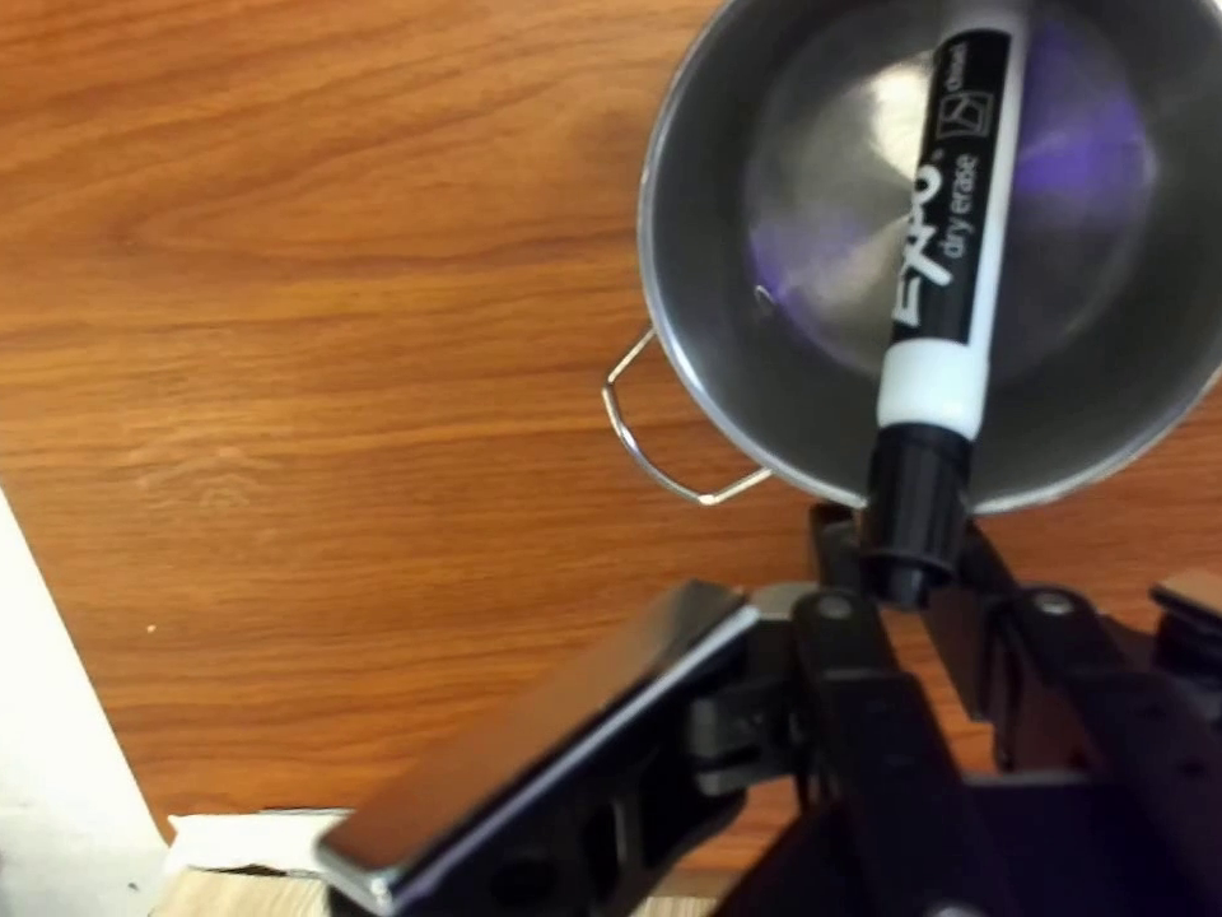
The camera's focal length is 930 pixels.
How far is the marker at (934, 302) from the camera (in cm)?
15.8
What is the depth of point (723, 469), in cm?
24.9
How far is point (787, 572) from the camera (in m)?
0.26
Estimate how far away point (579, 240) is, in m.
0.23
